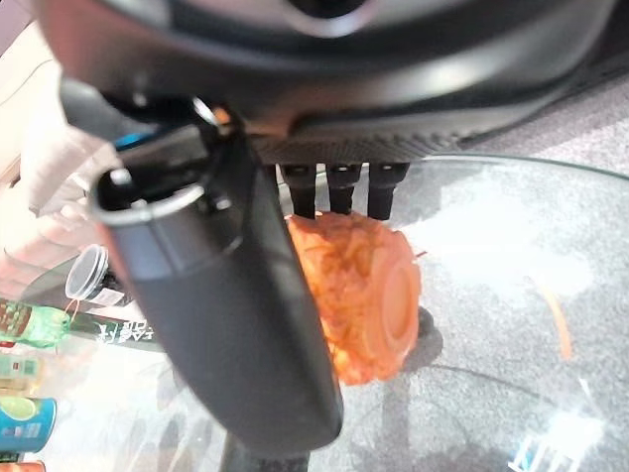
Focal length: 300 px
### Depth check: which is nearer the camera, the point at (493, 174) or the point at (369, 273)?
The point at (369, 273)

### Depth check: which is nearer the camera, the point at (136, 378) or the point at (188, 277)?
The point at (188, 277)

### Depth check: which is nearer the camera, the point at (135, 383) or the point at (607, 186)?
The point at (607, 186)

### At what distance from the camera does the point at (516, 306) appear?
169 millimetres

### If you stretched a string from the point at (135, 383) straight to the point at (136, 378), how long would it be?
5 millimetres

